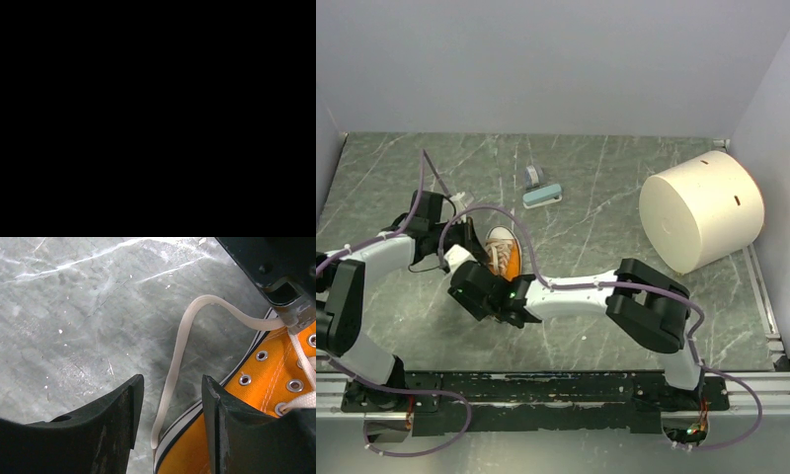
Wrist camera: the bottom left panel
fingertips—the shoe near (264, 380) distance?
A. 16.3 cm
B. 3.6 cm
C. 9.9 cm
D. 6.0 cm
D. 6.0 cm
